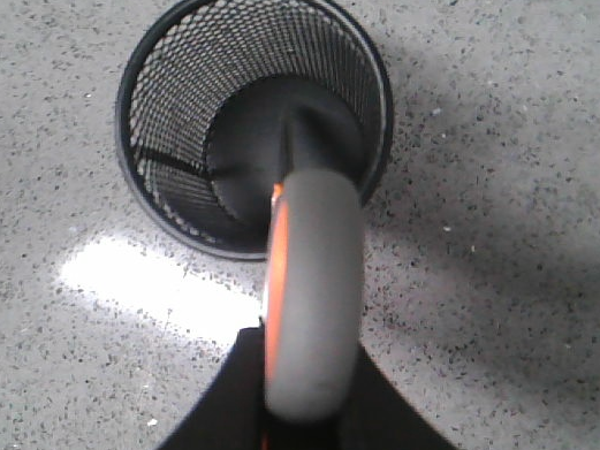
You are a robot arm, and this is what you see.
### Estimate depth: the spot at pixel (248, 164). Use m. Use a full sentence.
Looking through the camera, the spot at pixel (248, 164) is about 0.267 meters away.

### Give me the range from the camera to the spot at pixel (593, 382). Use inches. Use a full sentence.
From the viewpoint of this photo, the spot at pixel (593, 382) is 10.1 inches away.

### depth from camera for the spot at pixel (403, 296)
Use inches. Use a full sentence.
From the lens, the spot at pixel (403, 296) is about 10.4 inches away.

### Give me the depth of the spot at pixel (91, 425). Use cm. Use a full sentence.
The distance from the camera to the spot at pixel (91, 425) is 27.6 centimeters.

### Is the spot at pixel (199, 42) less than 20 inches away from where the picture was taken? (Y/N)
Y

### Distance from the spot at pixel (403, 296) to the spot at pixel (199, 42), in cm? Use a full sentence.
As the crow flies, the spot at pixel (199, 42) to the spot at pixel (403, 296) is 14.5 centimeters.

